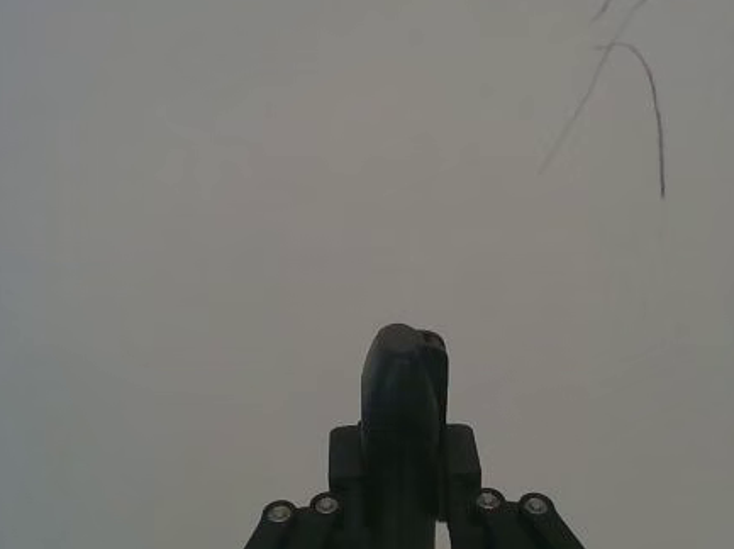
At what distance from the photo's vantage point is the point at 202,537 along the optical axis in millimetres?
577

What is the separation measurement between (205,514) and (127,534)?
0.079 m

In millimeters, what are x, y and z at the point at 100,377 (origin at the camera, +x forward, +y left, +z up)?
(549, 220, -85)

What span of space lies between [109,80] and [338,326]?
246 millimetres

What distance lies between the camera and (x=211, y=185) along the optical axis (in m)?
0.502

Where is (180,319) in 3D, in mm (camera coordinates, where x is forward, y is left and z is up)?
(530, 148, -36)

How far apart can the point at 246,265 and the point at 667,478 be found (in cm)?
36.4

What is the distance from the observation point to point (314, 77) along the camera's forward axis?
0.476m

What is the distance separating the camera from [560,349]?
49.2 centimetres

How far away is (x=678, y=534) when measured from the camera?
0.515m

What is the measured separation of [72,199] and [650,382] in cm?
45.9

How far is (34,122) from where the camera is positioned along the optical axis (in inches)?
19.85

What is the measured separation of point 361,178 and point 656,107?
0.686 feet

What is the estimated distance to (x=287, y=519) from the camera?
139 millimetres

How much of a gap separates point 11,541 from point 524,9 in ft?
2.048

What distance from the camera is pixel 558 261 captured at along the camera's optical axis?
1.583ft

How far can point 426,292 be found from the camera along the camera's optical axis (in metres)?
0.500

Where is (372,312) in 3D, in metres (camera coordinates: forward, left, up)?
(0.508, -0.004, -0.030)
